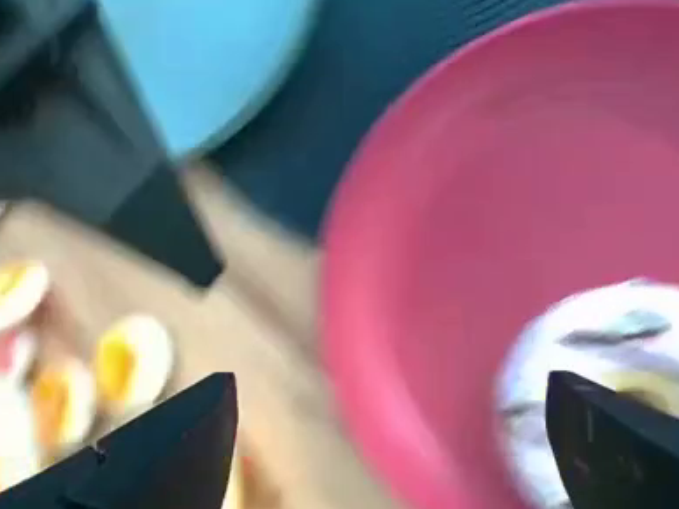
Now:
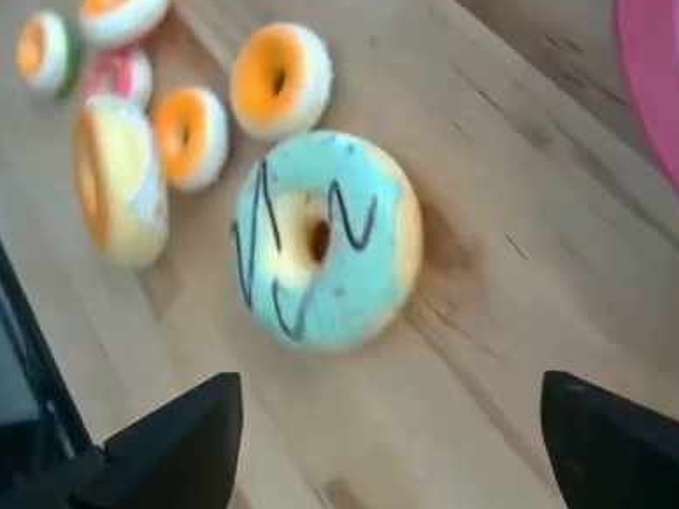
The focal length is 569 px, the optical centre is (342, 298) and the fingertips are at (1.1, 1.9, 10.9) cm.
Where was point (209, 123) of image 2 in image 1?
[80, 391]
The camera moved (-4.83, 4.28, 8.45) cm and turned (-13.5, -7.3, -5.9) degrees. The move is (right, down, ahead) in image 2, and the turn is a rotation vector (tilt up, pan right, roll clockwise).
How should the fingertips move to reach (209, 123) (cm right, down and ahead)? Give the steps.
In image 1: (80, 391)
Lens distortion: small
Without the rotation = (80, 391) rotated by (13.5, 7.3, 5.9) degrees = (164, 233)
Parallax in y = 233 - 123 = 110 px
Pixels from centre = 233 - 298 = -65 px
Depth = (focal length * move down - pixels from centre * move ahead) / parallax = (569 * 4.28 - (-65) * 8.45) / 110 = (2435.32 - (-549.25)) / 110 = 2984.57 / 110 = 27.1 cm
Right of the camera = (x - centre x) * depth / focal length = (209 - 342) * 27.1 / 569 = -6.3 cm
Down from the camera = (y - centre y) * depth / focal length = (123 - 298) * 27.1 / 569 = -8.3 cm
Offset = (right, down, depth) - fingertips = (-6.3, -8.3, 27.1) - (1.1, 1.9, 10.9) = (-7.4, -10.2, 16.2) cm
If I closed now, would that point be between the fingertips? no
